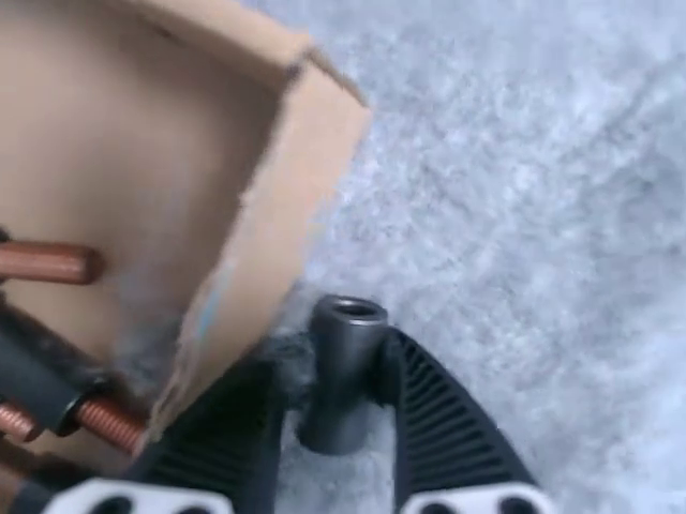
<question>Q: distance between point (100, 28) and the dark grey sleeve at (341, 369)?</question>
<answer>4.2 inches.</answer>
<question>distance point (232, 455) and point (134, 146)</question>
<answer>3.5 inches.</answer>
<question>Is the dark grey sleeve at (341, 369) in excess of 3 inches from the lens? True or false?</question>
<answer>True.</answer>
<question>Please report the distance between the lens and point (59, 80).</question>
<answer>5.2 inches.</answer>
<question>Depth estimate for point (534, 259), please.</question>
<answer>4.7 inches.</answer>
